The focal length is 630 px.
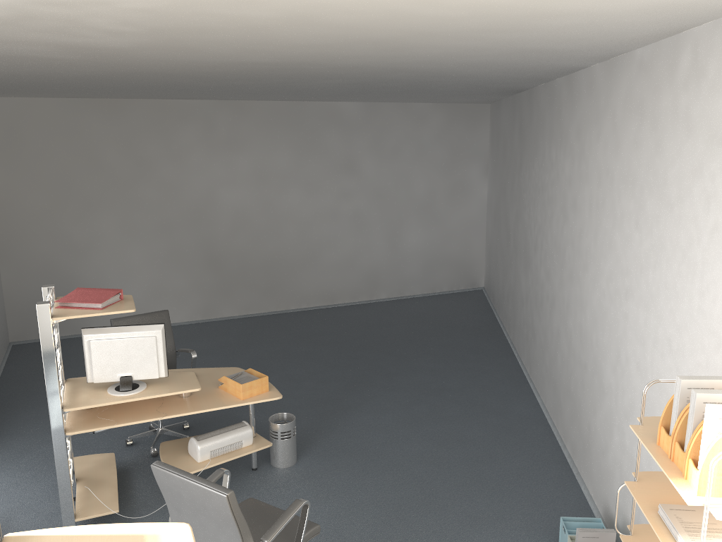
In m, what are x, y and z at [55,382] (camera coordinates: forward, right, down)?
(3.79, -1.85, 0.67)

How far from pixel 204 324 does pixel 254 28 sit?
6.31 m

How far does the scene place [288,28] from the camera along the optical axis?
2.81 metres

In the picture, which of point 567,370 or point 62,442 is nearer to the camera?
point 62,442

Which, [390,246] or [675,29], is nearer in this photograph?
[675,29]

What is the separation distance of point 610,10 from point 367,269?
23.7 ft

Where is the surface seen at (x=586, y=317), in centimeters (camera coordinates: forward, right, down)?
(454, 164, 34)

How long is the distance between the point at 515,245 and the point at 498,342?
123cm

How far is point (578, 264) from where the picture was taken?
477 centimetres

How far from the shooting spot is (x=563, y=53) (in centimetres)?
378

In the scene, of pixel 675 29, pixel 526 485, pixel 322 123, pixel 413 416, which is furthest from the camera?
pixel 322 123

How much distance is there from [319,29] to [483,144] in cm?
745

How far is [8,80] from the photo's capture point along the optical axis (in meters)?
5.17

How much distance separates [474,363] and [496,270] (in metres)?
2.33

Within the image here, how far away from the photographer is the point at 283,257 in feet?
29.5

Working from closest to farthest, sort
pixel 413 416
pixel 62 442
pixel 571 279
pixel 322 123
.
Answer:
pixel 62 442
pixel 571 279
pixel 413 416
pixel 322 123

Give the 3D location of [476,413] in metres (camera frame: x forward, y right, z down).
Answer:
(5.79, 1.07, 1.31)

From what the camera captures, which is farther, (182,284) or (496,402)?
(182,284)

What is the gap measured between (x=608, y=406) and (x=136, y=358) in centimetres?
310

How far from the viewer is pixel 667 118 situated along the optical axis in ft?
10.4

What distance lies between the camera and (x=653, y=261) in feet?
10.9

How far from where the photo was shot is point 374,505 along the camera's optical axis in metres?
4.35

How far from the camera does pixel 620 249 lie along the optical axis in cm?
384
